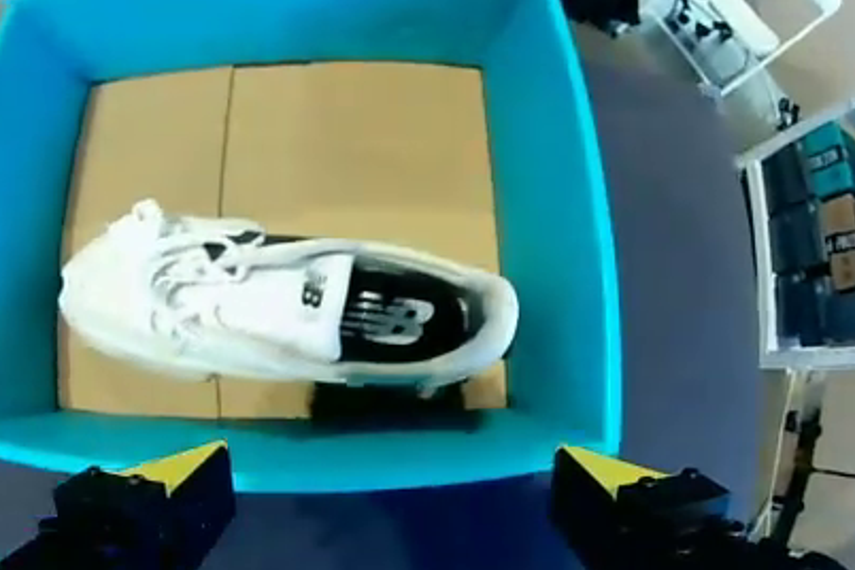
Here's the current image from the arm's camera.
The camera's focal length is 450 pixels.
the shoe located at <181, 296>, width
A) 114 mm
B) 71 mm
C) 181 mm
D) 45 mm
B

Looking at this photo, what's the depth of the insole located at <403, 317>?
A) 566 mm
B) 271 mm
B

